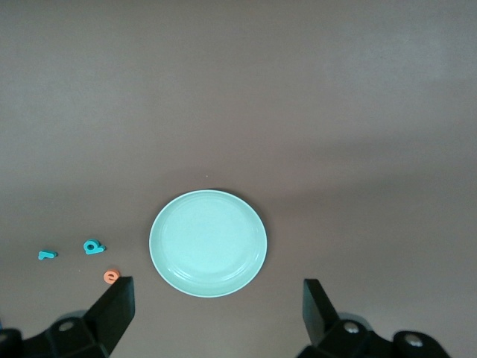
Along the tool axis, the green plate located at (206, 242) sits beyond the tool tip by 34 centimetres.
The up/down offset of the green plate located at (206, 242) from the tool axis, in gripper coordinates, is 9 centimetres down.
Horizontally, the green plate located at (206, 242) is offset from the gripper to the left.
